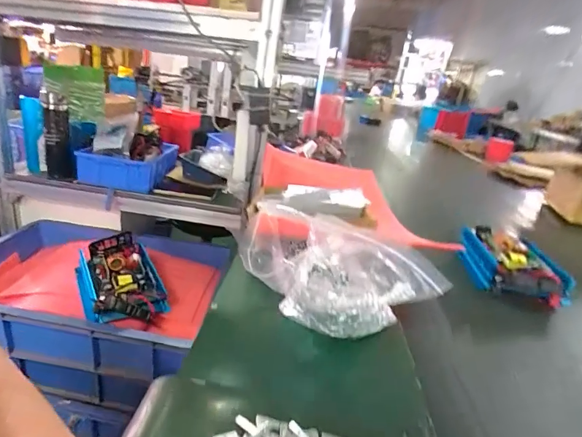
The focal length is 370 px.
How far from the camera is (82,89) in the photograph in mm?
989

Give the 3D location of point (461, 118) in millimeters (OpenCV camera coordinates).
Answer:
(1145, -681, 2640)

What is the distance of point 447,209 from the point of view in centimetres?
171.6

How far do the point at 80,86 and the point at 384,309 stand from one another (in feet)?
3.217

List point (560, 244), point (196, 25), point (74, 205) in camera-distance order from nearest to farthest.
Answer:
point (196, 25), point (74, 205), point (560, 244)

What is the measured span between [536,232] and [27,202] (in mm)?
1558

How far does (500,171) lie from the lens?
5.299 feet

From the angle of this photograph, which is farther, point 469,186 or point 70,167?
point 469,186

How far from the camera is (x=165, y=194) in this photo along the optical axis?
938 mm

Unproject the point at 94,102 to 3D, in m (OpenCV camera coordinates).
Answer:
(-0.588, -0.346, 1.051)

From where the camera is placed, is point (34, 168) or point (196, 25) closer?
point (196, 25)

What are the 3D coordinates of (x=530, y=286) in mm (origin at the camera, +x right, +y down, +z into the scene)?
(424, 121, 706)

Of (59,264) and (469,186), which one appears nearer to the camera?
(59,264)

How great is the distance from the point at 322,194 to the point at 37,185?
747mm

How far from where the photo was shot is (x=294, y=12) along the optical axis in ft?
7.541

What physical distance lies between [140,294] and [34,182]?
0.476 metres

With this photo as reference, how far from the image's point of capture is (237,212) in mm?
934

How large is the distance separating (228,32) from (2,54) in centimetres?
54.4

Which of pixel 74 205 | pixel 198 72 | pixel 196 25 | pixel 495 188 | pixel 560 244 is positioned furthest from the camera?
pixel 198 72

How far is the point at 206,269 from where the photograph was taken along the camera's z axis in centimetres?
97.5

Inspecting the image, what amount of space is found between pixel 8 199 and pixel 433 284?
1.065 metres

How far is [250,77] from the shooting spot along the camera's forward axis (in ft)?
2.665

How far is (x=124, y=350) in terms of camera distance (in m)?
0.665
